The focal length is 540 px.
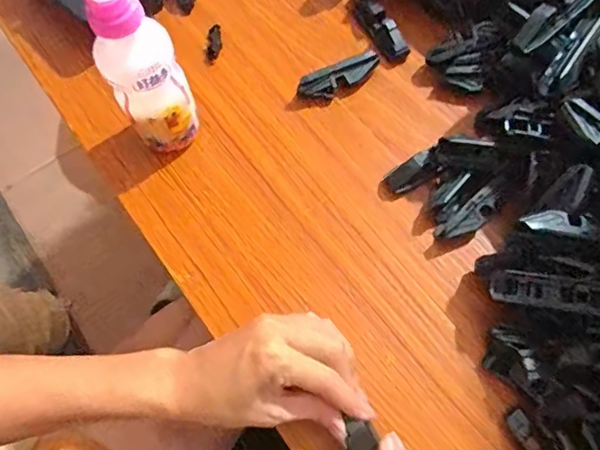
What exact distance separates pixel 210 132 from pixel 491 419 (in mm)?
299

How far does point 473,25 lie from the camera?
1.433 feet

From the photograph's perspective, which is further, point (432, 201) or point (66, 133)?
point (66, 133)

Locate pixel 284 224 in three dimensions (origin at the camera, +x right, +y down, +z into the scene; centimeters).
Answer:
(-1.2, 0.0, 41.4)

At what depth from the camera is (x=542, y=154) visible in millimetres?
368

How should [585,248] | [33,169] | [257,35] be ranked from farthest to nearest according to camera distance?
[33,169] > [257,35] > [585,248]

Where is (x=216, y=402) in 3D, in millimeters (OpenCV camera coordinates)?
(-48, 103, 314)

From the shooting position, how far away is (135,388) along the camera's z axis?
330 mm

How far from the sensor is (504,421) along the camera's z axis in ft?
1.126

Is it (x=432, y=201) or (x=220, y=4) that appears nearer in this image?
(x=432, y=201)

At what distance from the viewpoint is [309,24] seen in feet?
1.639

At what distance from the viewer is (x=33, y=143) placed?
3.989 ft

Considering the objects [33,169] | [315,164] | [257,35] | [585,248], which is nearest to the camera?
[585,248]

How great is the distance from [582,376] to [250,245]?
23.7 centimetres

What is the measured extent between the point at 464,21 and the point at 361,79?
94 millimetres

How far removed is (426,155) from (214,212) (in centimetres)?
16.8

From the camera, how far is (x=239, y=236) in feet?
1.349

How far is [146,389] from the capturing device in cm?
33.0

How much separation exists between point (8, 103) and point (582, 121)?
1.312 meters

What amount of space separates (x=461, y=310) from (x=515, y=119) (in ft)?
0.457

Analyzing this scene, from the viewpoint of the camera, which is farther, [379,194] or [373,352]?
[379,194]

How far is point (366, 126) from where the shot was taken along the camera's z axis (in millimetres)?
449

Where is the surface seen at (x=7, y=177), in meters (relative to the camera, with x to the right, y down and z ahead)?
(-0.643, -0.104, 1.204)
